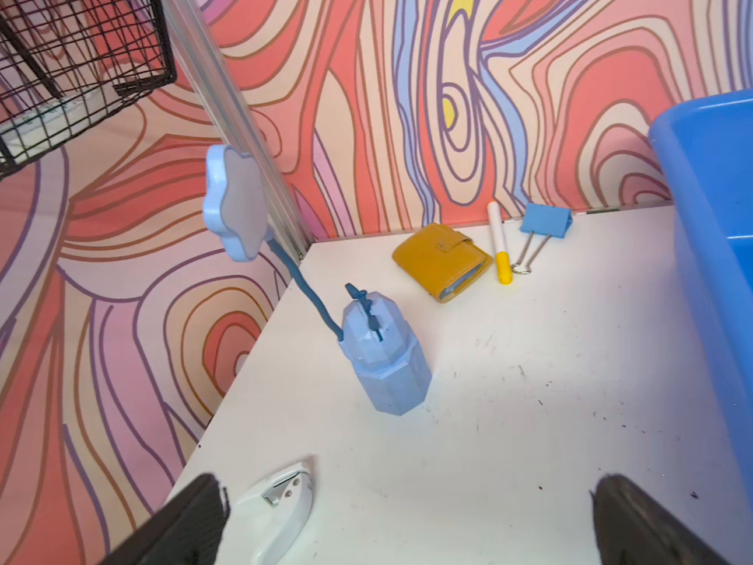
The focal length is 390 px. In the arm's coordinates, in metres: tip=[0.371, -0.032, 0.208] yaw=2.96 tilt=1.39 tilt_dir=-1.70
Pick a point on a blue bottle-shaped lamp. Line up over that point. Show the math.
Blue bottle-shaped lamp: at (390, 355)
Going straight down, the gripper lands: below the image
Offset right in the image ≈ -0.047 m
Offset up in the image ≈ 0.160 m
Image right, in the arm's axes = (cos(yaw), sin(yaw)) = (cos(2.96), sin(2.96)) = (-0.984, 0.181)
Image up, in the arm's axes = (-sin(yaw), cos(yaw)) = (-0.181, -0.984)
Move = offset right × image right + offset up × image up = -0.047 × (-0.984, 0.181) + 0.160 × (-0.181, -0.984) = (0.017, -0.166) m
New position = tip + move = (0.371, -0.032) + (0.017, -0.166) = (0.388, -0.198) m
Length of the move = √(0.017² + (-0.166)²) = 0.167 m
Already lined up (within 0.02 m)? 0.167 ≥ 0.02, so no
